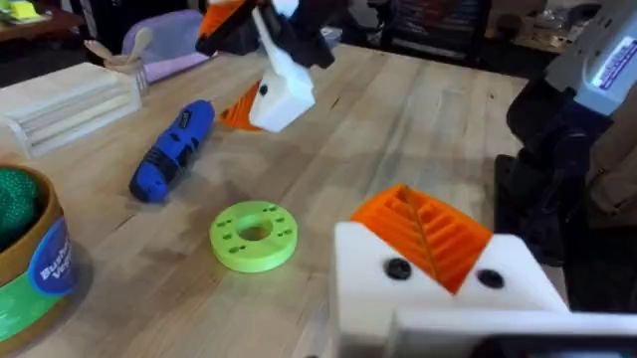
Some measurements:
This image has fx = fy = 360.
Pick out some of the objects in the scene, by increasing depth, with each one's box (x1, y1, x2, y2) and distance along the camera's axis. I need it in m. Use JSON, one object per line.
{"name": "brown plant pot", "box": [0, 164, 69, 355], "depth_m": 0.236}
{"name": "lime green plastic ring", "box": [0, 272, 62, 342], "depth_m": 0.255}
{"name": "lime green plastic ring", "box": [210, 201, 298, 272], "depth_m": 0.380}
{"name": "blue electric screwdriver", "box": [129, 100, 215, 203], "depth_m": 0.437}
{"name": "white wooden box", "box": [0, 63, 141, 157], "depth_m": 0.477}
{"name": "wooden spoon", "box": [84, 40, 116, 62], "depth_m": 0.567}
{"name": "wooden spoon", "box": [126, 27, 153, 64], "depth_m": 0.609}

